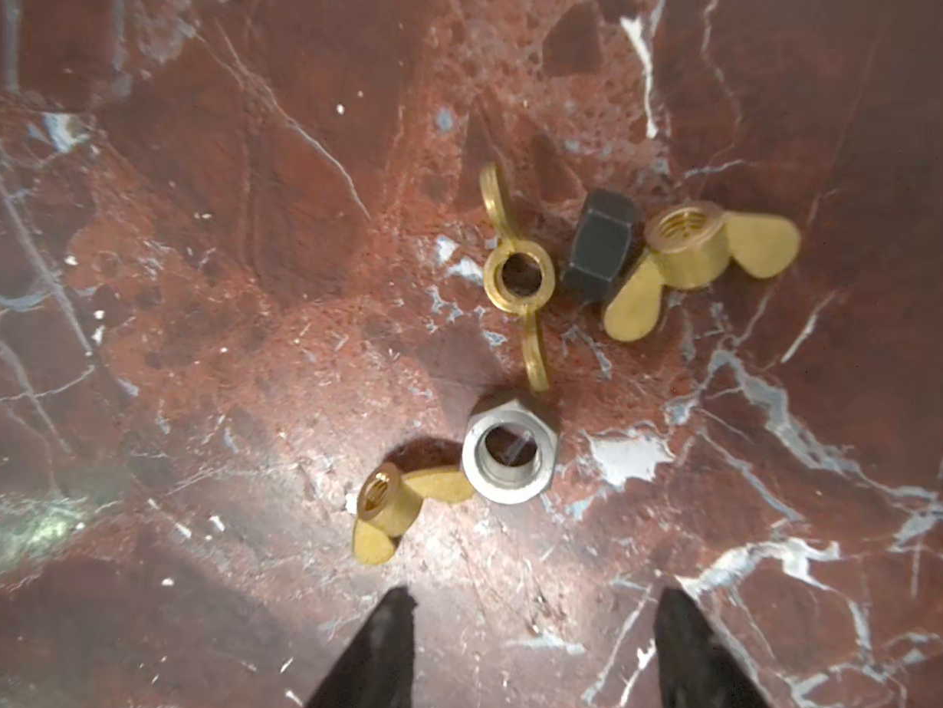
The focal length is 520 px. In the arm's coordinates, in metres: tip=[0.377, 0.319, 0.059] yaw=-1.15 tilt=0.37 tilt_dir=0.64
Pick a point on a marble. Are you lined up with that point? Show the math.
Marble: at (131, 172)
Where the gripper would land: (551, 494)
Error right in the picture ≈ -0.114 m
Error up in the picture ≈ 0.081 m
Picture right, in the arm's axes = (cos(yaw), sin(yaw)) = (cos(-1.15), sin(-1.15)) = (0.408, -0.913)
Picture up, in the arm's axes = (-sin(yaw), cos(yaw)) = (0.913, 0.408)
Move = error right × picture right + error up × picture up = -0.114 × (0.408, -0.913) + 0.081 × (0.913, 0.408) = (0.027, 0.137) m
Goal = tip + move = (0.377, 0.319) + (0.027, 0.137) = (0.404, 0.456) m
Length of the move = √(0.027² + 0.137²) = 0.140 m
Lined up (within 0.02 m)? 0.140 ≥ 0.02, so no
